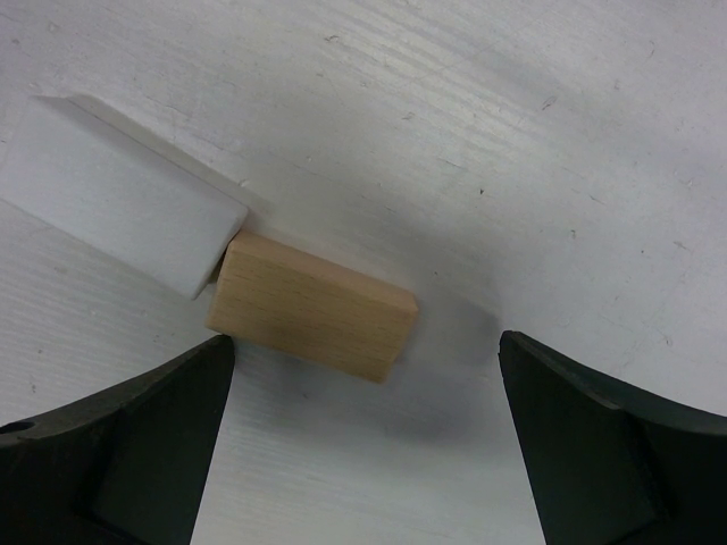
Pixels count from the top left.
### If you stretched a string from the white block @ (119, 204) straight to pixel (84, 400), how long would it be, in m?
0.054 metres

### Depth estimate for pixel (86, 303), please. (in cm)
14.3 centimetres

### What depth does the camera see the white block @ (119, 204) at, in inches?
4.7 inches

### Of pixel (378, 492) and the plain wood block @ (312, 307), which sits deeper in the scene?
pixel (378, 492)

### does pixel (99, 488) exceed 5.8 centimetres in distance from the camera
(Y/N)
Y

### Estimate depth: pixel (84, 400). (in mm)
91 millimetres

